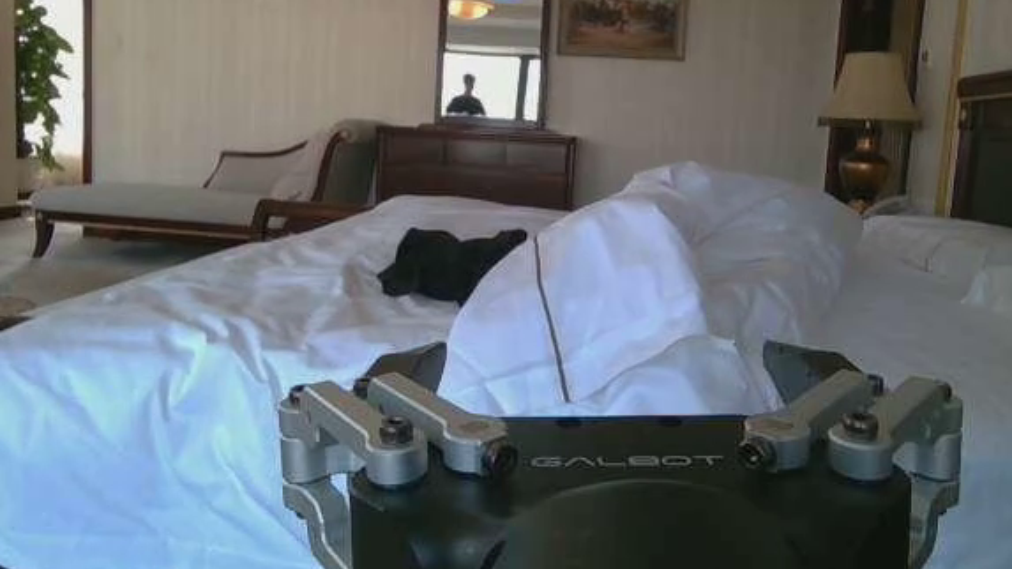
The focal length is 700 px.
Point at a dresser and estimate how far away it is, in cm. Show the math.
Position in the image: (500, 165)
Opposite edges: (377, 161), (573, 171)
Apparent size = sqrt((573 - 377)**2 + (171 - 161)**2) = 196 px
Real size ~ 111.6 cm
Distance = focal length * real size / apparent size = 700 * 111.6 / 196 = 398.6 cm
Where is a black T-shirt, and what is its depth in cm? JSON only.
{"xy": [465, 103], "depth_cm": 434.3}
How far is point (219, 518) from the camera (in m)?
0.808
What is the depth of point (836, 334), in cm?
119.5
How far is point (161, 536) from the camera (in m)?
0.809
